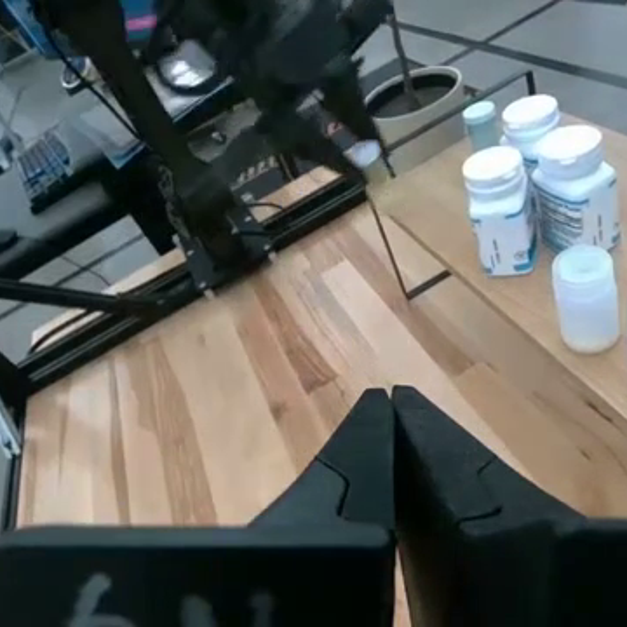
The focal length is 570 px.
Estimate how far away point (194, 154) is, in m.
0.717
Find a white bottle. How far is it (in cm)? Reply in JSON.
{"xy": [573, 176], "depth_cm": 36.2}
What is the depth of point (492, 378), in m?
0.544
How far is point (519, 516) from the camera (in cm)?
6.1
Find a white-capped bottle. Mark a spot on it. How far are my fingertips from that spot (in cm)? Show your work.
Where the fingertips would meet: pixel (387, 415), depth ~ 10.9 cm
White-capped bottle: pixel (586, 286), depth ~ 31.3 cm
Forward = object depth - fingertip depth = 31.3 - 10.9 = 20.4 cm
Right of the fingertips ~ 13.1 cm
Down from the fingertips ~ -3.7 cm
Distance = sqrt(forward**2 + right**2 + down**2) = sqrt(20.4**2 + 13.1**2 + (-3.7)**2) = 24.5 cm
